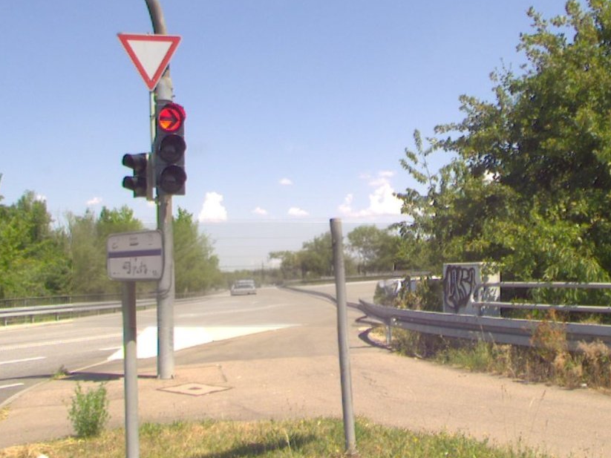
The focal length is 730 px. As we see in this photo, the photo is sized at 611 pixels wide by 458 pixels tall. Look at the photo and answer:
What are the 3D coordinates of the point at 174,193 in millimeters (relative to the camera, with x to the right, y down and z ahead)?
(-1675, -438, 9617)

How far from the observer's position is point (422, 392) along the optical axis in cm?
773

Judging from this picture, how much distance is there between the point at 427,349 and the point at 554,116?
4.14m

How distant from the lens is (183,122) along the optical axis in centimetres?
970

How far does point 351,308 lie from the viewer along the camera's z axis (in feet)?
17.3

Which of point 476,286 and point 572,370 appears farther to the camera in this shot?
point 476,286

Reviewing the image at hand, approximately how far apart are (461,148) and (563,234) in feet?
10.5

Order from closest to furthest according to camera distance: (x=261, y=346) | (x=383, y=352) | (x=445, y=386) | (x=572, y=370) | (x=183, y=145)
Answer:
1. (x=572, y=370)
2. (x=445, y=386)
3. (x=183, y=145)
4. (x=383, y=352)
5. (x=261, y=346)

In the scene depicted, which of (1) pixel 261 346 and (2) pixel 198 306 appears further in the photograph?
(1) pixel 261 346

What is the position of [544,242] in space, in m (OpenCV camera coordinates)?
(3.11, 0.17, 9.23)

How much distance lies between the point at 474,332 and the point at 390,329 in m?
3.87

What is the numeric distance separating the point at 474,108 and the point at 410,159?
7.70m

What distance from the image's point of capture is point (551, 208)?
10230 mm

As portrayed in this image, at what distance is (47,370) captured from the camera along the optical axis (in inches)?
459

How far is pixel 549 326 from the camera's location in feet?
25.7

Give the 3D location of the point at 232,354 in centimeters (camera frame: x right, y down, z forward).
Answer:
(-120, 203, 1228)

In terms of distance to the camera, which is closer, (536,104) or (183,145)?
(183,145)

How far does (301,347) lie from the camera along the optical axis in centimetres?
1303

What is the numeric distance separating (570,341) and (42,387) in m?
6.67

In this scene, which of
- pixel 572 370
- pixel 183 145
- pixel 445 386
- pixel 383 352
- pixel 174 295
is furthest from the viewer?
pixel 383 352

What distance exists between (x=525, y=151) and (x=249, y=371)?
5616mm

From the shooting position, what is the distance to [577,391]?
7.39 meters

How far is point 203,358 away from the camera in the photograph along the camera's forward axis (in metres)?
11.8
